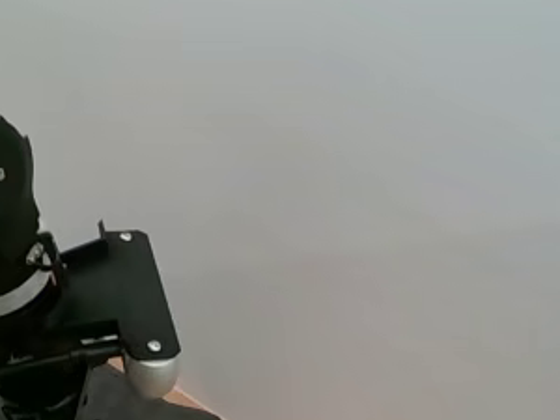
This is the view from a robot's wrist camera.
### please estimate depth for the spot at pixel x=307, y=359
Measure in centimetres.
about 61.5 cm

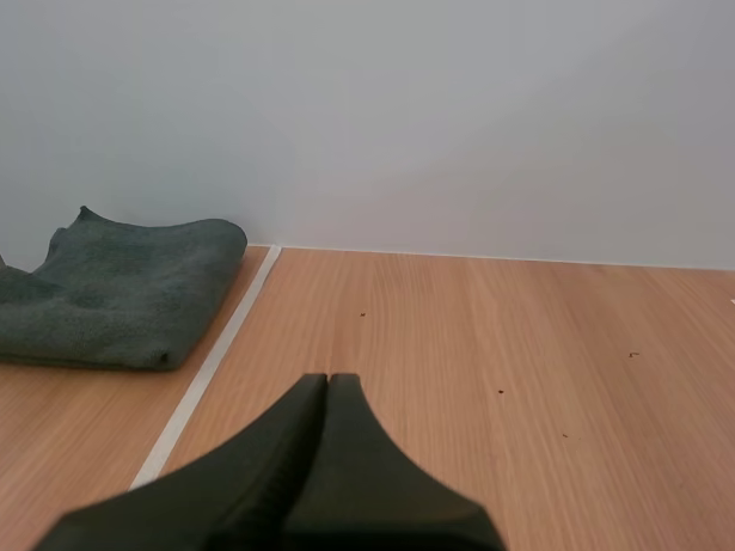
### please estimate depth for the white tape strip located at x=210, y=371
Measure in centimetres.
about 33.5 cm

